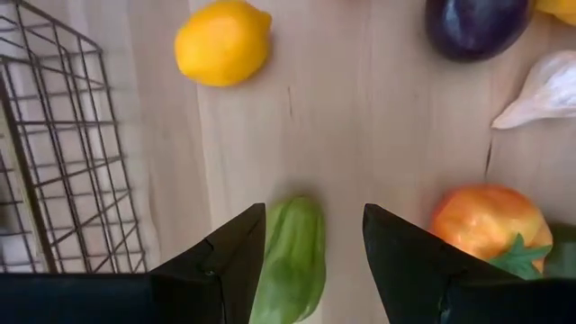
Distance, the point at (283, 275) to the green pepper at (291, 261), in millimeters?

11 millimeters

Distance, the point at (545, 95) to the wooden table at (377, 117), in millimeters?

116 millimeters

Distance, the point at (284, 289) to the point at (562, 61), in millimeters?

247 millimeters

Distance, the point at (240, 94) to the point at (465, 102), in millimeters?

183 millimeters

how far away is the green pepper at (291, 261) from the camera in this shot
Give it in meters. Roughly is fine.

0.21 meters

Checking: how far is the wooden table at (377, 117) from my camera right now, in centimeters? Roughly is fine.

24 centimeters

